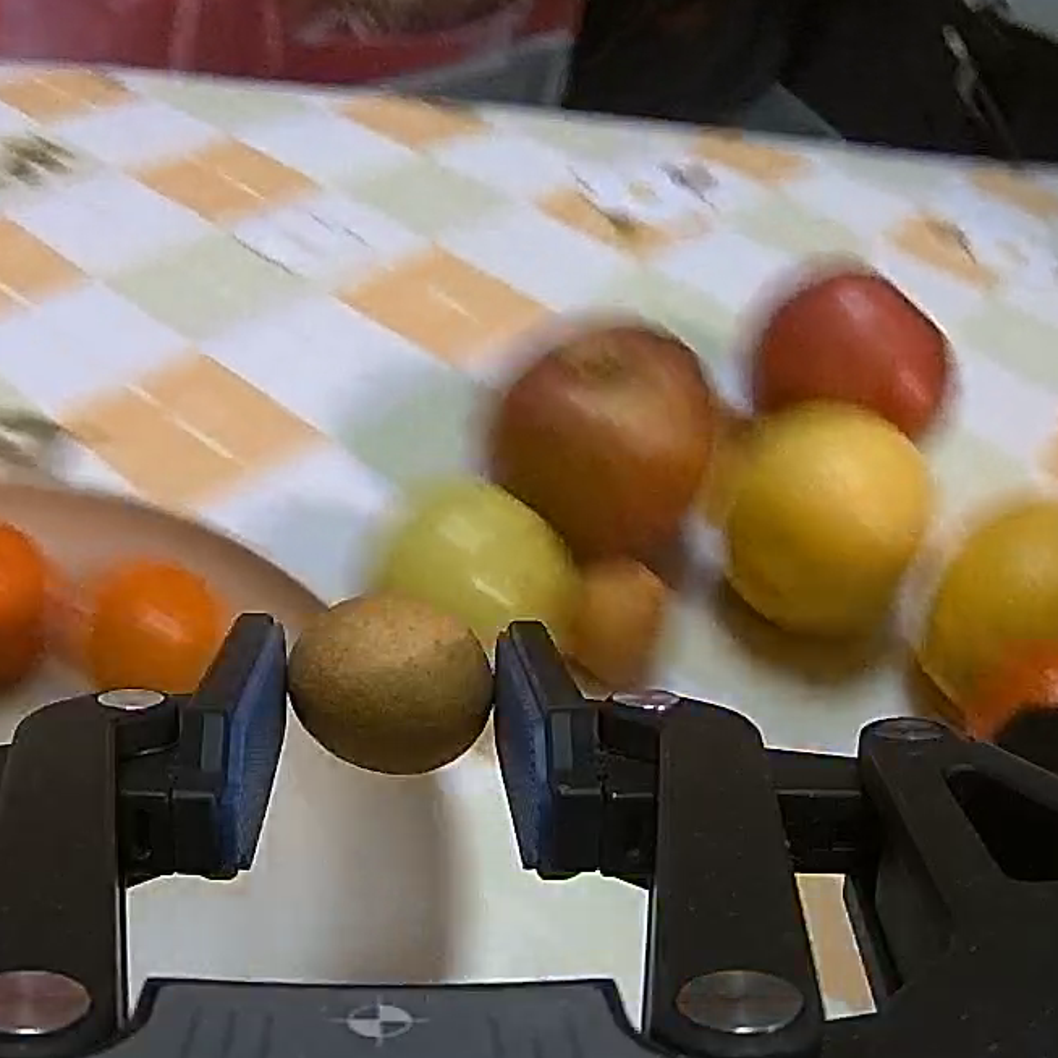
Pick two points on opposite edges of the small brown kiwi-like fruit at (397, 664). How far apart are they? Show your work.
Real size ≈ 2.3 cm
Edges: (357, 766), (422, 603)
Apparent size = √((422 - 357)² + (766 - 603)²) = 175 px
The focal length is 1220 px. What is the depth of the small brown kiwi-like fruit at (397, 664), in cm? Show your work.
Distance from the camera = focal length · real size / apparent size = 1220 · 2.3 / 175 = 16.0 cm
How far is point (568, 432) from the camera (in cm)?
28.5
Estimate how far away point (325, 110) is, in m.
0.531
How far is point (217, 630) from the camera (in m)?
0.244
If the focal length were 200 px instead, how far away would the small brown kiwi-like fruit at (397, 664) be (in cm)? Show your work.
Distance from the camera = focal length · real size / apparent size = 200 · 2.3 / 175 = 2.6 cm
